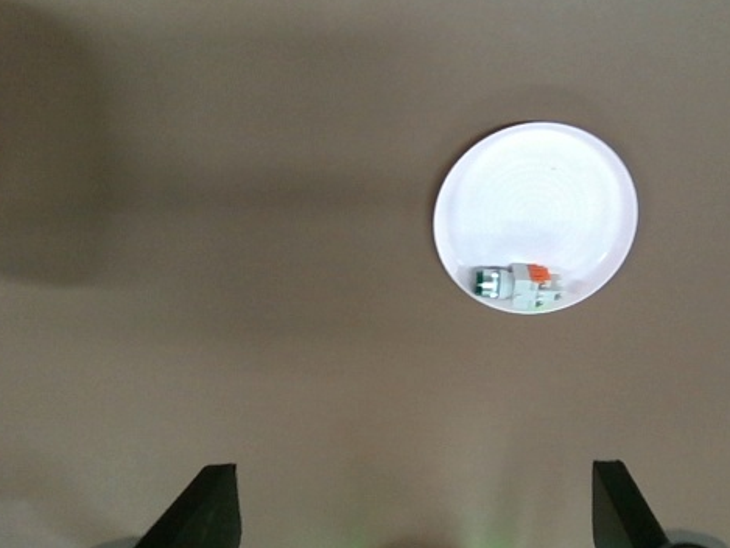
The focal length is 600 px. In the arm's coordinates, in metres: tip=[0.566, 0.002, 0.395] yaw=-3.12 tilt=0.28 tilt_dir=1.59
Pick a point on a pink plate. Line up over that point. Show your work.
Pink plate: pixel (537, 198)
Going straight down, the gripper lands at: (436, 146)
Offset right in the picture ≈ 0.092 m
Offset up in the picture ≈ -0.049 m
Picture right, in the arm's axes = (cos(yaw), sin(yaw)) = (cos(-3.12), sin(-3.12)) = (-1.000, -0.022)
Picture up, in the arm's axes = (-sin(yaw), cos(yaw)) = (0.022, -1.000)
Move = offset right × picture right + offset up × picture up = 0.092 × (-1.000, -0.022) + (-0.049) × (0.022, -1.000) = (-0.093, 0.047) m
Goal = tip + move = (0.566, 0.002) + (-0.093, 0.047) = (0.473, 0.049) m
Length of the move = √((-0.093)² + 0.047²) = 0.104 m
Already lined up (within 0.02 m)? 0.104 ≥ 0.02, so no
